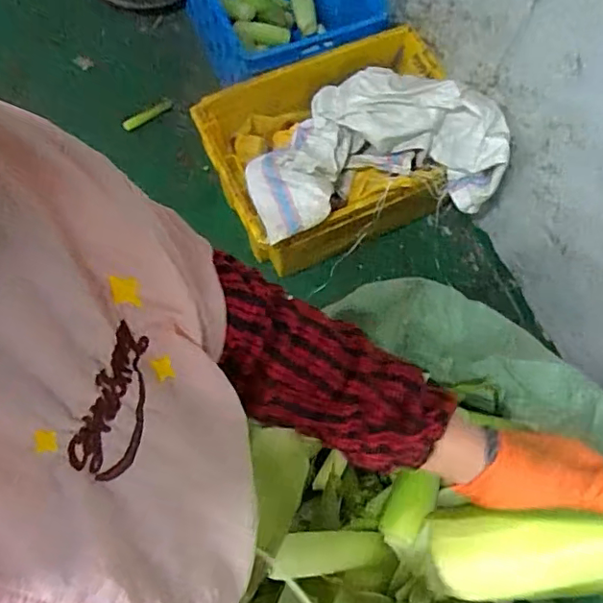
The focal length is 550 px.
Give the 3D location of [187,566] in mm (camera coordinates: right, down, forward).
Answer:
(-57, 134, 277)

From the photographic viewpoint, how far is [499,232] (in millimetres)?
1405

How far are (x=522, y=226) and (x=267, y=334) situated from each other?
3.572 feet

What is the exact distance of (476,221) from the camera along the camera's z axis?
147.1 cm

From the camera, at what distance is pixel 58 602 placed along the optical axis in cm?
22.0

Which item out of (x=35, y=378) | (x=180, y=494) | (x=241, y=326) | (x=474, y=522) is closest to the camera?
(x=35, y=378)

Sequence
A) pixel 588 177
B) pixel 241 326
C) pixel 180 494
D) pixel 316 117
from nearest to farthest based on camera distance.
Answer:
pixel 180 494
pixel 241 326
pixel 588 177
pixel 316 117

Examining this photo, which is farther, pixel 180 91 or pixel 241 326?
pixel 180 91

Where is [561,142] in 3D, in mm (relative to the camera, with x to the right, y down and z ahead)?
(532, -325, 1124)

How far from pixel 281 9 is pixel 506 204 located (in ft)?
3.618

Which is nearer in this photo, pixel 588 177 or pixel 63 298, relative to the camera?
pixel 63 298

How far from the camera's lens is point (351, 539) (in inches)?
27.39

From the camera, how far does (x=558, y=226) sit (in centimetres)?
119.3

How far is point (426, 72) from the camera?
1.422 metres

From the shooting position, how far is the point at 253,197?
1.256 m

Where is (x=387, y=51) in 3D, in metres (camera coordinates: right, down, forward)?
(0.224, -0.652, 1.431)

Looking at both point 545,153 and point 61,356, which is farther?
point 545,153

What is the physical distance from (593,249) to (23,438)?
1160mm

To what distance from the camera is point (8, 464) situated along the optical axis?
0.207m

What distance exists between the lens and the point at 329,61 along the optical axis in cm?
141.9

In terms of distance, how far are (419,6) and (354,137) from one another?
448 mm

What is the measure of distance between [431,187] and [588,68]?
15.53 inches

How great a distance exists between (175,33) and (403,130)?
3.376ft
